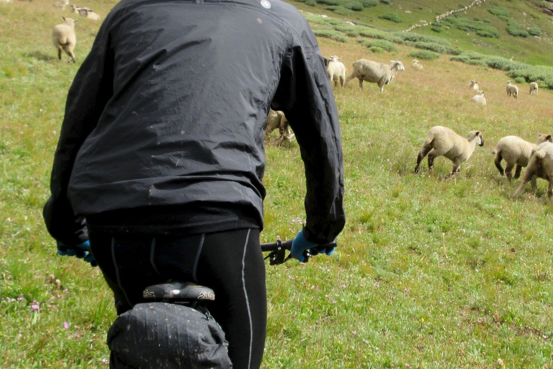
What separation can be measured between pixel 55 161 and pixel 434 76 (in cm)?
3403

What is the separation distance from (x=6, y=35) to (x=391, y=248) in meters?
15.9

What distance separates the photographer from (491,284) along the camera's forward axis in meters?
8.83

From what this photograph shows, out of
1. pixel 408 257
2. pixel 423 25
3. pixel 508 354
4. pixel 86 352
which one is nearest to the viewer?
pixel 86 352

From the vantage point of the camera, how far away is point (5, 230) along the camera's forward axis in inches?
269

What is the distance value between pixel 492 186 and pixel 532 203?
3.80 ft

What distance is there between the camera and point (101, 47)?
2403 millimetres

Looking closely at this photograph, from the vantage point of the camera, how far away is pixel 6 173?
8.74 metres

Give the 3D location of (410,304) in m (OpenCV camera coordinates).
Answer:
(1.77, 1.57, 7.62)

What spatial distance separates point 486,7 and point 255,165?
7539cm

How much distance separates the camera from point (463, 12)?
2656 inches

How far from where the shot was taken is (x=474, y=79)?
120 feet

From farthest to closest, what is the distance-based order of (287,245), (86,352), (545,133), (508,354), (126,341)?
(545,133) → (508,354) → (86,352) → (287,245) → (126,341)

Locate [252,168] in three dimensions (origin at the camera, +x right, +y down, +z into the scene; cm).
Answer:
(-8, -6, 220)

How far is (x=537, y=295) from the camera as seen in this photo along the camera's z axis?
8.74 meters

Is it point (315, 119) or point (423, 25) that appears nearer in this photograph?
point (315, 119)

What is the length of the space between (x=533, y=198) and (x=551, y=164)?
950mm

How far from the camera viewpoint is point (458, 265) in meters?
9.50

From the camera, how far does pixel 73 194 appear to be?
2.20 meters

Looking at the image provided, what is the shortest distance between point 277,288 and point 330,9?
59776mm

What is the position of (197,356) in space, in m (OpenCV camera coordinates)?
(-0.24, 0.54, 1.87)

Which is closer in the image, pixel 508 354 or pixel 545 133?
pixel 508 354

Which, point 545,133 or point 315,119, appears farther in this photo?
point 545,133
